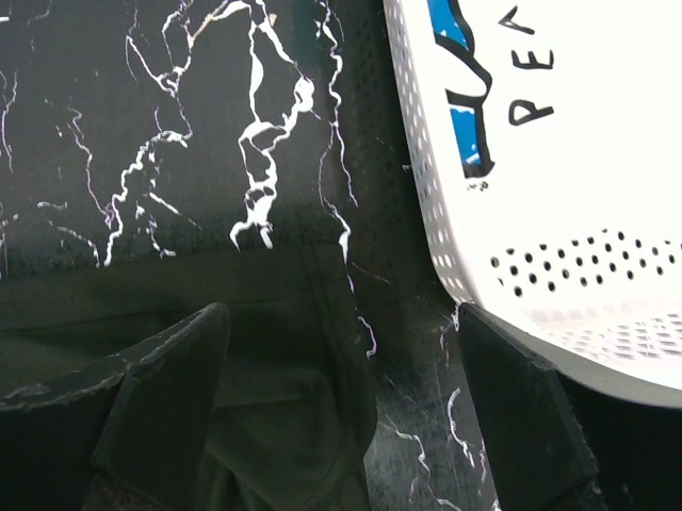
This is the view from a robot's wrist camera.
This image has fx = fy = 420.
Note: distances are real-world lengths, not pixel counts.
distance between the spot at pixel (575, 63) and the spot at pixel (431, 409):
21.0 cm
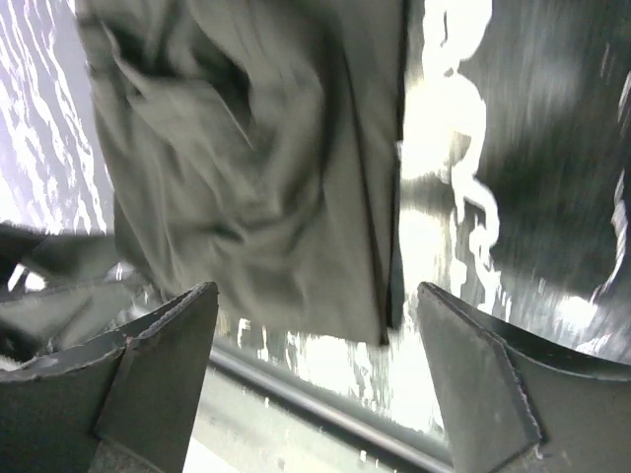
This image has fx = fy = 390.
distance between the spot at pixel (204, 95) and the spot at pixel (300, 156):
5.3 cm
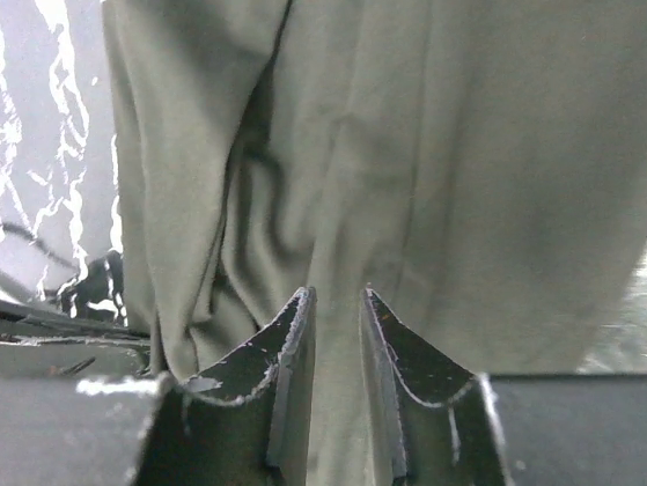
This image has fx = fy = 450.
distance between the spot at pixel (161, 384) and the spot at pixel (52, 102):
25.5 cm
